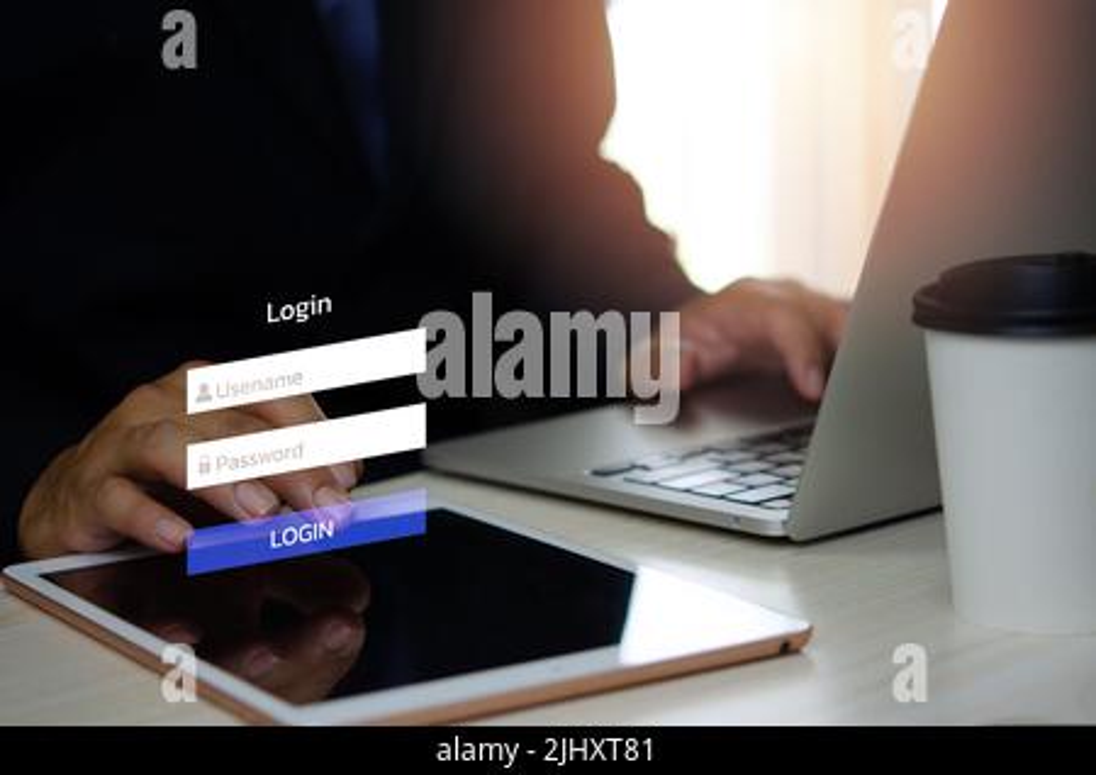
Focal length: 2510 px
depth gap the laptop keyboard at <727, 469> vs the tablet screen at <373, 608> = 0.20 metres
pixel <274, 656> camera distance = 1.04 metres
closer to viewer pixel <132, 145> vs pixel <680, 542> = Pixel <680, 542>
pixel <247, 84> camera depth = 1.59 metres
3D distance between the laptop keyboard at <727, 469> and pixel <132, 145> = 0.47 metres
